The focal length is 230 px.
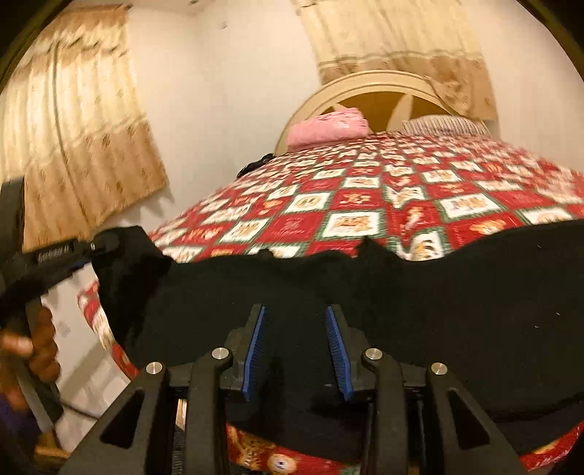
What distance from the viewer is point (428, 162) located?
0.488 metres

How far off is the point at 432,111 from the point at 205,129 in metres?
1.976

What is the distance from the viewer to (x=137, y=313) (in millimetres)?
189

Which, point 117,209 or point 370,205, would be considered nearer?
point 370,205

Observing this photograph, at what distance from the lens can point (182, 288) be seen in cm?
21.2

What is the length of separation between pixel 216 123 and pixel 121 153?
3.709ft

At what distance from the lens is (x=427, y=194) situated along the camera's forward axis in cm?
30.7

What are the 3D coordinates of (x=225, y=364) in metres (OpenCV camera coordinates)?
(-0.025, 0.040, 0.070)

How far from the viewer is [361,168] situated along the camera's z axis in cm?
54.5

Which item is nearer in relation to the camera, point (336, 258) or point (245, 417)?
point (245, 417)

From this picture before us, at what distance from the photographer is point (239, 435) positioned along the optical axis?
0.327 feet

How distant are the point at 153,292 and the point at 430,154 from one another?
2.584 feet

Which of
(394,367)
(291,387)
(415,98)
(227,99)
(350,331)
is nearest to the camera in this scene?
(394,367)

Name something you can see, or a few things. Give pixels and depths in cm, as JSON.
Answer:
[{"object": "arched cream headboard", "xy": [372, 84], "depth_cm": 131.2}]

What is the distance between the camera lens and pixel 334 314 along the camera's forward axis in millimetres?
104

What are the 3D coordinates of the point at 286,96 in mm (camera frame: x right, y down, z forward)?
(-72, -1386, 1655)

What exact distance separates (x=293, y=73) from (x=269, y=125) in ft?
1.806

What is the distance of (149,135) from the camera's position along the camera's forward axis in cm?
119.6
